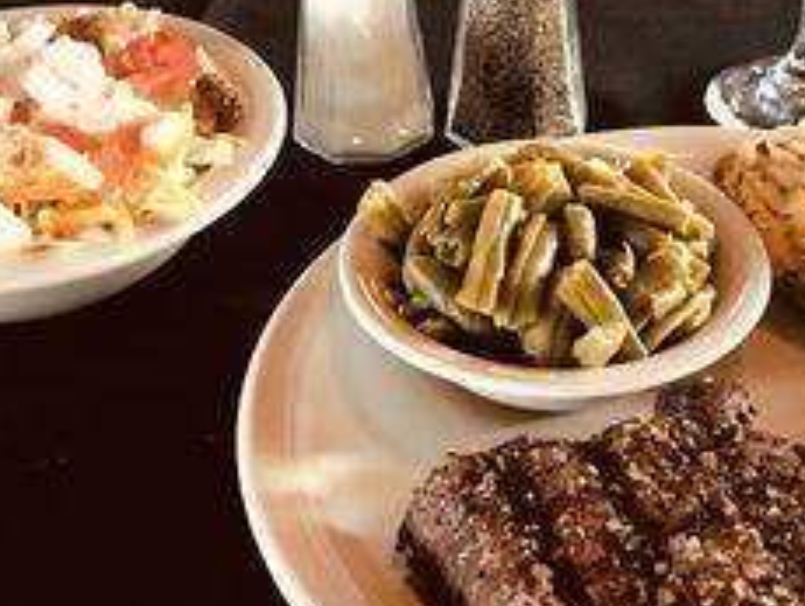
Depth-wise, which is further back, the salt shaker at pixel (358, 1) or the appetizer plate at pixel (22, 271)?
Answer:
salt shaker
Compare the spot at pixel (680, 33) with the spot at pixel (698, 443): which one is closer to the camera?
Answer:
spot at pixel (698, 443)
So how far away from us is the white bowl of green beans at pixel (554, 271) in this picture in cm? Digits only.
Answer:
61.1
